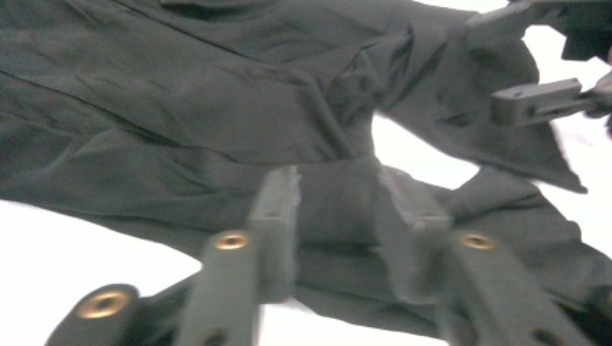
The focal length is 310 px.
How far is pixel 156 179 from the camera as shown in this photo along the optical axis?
0.391 ft

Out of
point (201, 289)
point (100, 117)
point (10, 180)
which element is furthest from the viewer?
point (100, 117)

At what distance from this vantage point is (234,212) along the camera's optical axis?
122mm

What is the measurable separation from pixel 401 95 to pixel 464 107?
0.05 metres

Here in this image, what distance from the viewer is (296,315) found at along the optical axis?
0.10m

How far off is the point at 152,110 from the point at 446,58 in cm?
18.9

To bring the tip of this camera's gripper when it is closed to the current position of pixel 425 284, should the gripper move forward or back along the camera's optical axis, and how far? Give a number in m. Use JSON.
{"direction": "back", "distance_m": 0.042}

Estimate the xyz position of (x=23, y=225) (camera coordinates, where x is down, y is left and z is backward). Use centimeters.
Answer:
(1.8, 9.7, -10.7)

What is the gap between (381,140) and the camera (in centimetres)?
18.0

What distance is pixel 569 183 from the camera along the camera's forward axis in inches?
8.01

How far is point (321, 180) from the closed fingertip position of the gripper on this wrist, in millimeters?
39

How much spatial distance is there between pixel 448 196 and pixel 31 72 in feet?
0.63

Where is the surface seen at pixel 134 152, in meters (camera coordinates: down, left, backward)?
(-0.008, 0.065, -0.118)

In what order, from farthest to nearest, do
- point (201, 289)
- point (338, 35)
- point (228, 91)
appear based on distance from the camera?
1. point (338, 35)
2. point (228, 91)
3. point (201, 289)

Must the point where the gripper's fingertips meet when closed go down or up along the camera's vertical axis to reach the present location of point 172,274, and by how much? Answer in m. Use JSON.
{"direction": "down", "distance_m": 0.024}

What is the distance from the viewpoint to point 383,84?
0.615 ft

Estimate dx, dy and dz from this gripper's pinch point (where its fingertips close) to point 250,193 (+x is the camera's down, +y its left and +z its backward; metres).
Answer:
(0.001, 0.033, -0.019)

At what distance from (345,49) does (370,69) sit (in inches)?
0.87

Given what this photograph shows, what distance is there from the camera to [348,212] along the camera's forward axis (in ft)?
0.45

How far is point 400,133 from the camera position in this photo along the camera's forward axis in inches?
7.35

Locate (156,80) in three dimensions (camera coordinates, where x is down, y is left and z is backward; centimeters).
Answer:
(-4.3, 6.9, -14.4)

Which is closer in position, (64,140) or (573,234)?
(64,140)

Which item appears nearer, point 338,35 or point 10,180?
point 10,180

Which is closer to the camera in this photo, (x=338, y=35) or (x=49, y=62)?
(x=49, y=62)

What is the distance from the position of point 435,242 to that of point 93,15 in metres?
0.18

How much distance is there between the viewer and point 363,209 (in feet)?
0.45

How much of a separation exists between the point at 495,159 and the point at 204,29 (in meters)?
0.19
